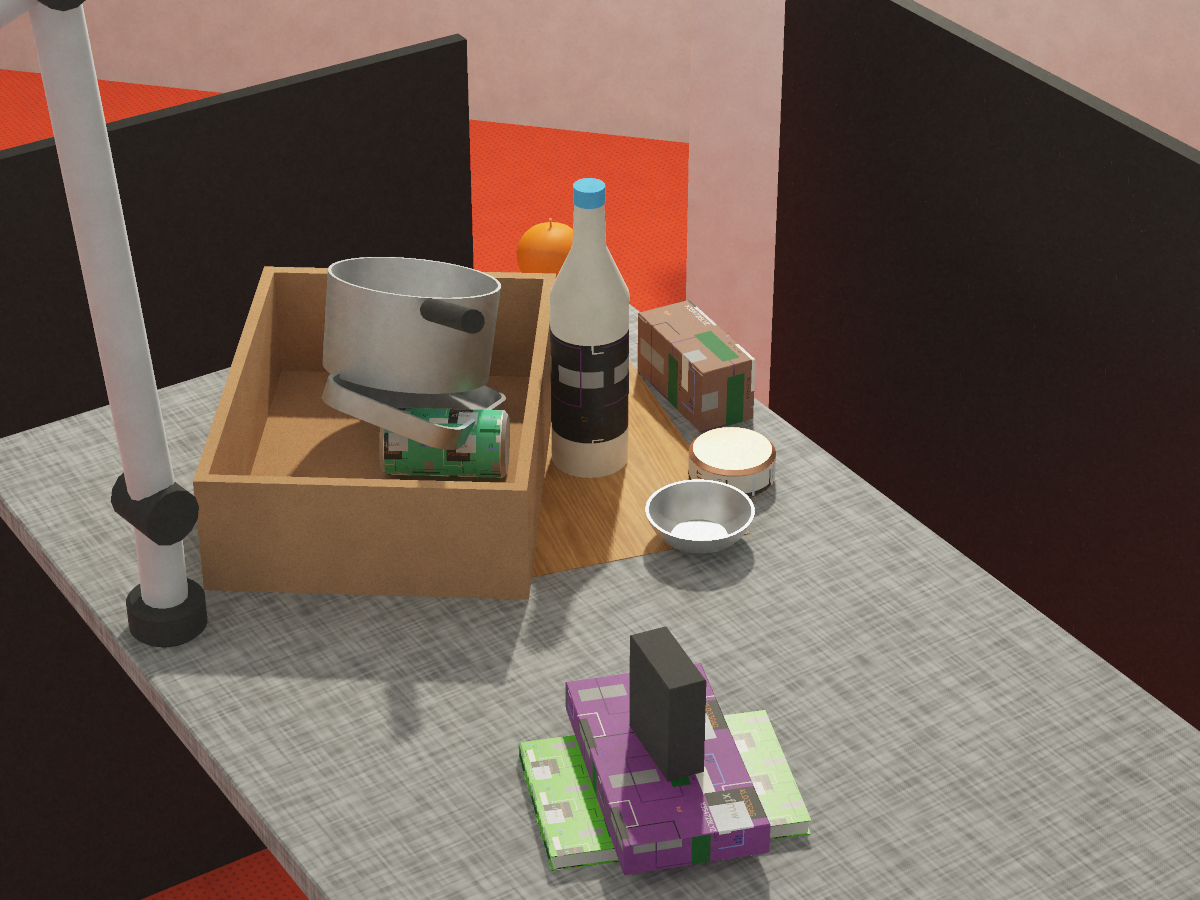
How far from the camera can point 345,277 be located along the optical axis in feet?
8.42

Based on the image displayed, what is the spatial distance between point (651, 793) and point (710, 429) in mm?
619

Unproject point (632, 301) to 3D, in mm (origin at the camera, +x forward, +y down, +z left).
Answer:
(4648, -268, -59)

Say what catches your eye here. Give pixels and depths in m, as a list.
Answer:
- bottle (589, 347): 2.453 m
- box (667, 703): 2.037 m

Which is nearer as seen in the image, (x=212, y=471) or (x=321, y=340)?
(x=212, y=471)

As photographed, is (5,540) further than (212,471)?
Yes

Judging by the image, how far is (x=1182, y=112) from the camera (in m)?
4.91

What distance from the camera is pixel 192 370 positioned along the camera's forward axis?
2.99 meters

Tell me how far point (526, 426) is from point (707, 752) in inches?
16.44

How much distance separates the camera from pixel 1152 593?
2.68 meters

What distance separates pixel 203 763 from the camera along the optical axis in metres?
2.20

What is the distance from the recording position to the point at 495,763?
216.8cm

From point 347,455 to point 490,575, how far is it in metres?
0.28

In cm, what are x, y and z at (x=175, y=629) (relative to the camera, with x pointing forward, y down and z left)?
(229.1, 15.9, 37.7)

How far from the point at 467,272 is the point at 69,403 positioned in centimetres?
58.4

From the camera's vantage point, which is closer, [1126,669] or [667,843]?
[667,843]

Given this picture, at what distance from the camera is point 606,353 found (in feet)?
8.07

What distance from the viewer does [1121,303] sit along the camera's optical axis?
2581 millimetres
